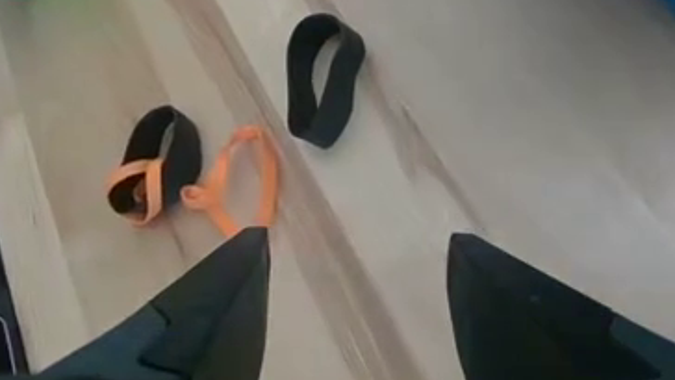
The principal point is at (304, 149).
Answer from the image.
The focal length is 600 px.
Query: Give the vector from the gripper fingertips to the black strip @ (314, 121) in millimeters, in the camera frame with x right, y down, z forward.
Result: (-7, -30, 131)
